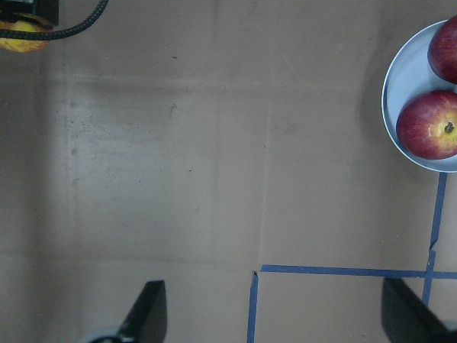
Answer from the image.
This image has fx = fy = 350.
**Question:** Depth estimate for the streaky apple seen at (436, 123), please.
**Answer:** ~0.382 m

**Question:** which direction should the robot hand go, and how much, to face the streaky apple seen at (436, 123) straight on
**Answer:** 0.194 m right, 0.077 m up

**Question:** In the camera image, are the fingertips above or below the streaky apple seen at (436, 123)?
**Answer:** below

